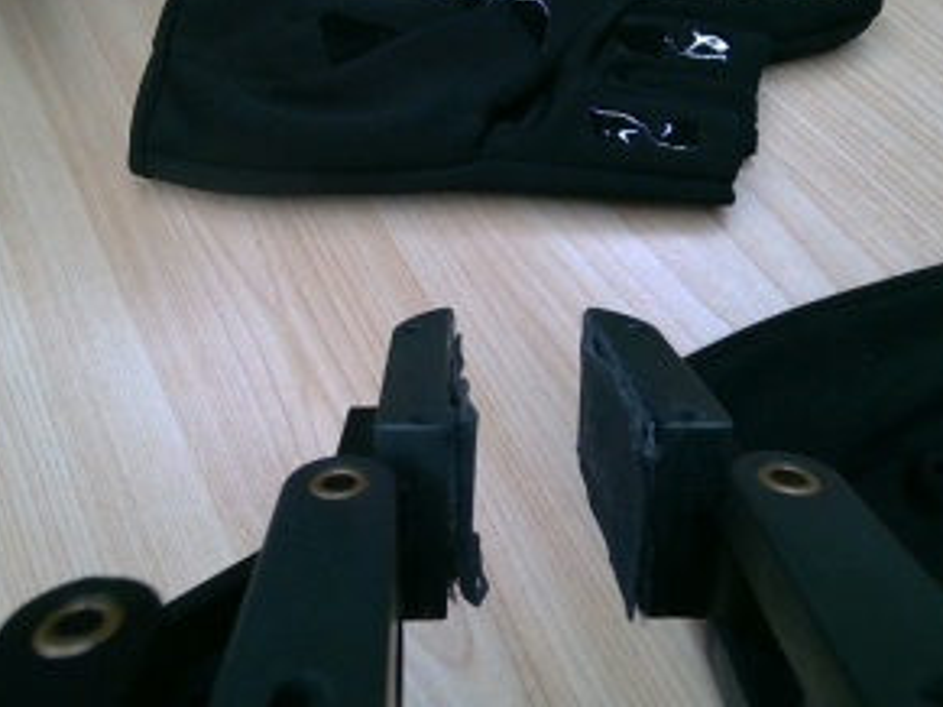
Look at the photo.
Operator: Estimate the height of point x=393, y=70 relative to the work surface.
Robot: ~1.6 cm.
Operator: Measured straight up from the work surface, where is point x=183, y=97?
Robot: ~1.5 cm.
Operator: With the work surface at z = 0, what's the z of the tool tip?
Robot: ~6.8 cm.
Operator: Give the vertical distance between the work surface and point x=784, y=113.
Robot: ~0.0 cm.
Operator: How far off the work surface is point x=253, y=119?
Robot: ~1.6 cm.
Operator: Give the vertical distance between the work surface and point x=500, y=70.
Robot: ~1.5 cm.
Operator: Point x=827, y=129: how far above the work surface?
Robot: ~0.0 cm.
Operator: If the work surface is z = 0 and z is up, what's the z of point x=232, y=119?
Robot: ~1.5 cm.
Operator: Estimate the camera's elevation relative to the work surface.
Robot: ~17.4 cm.
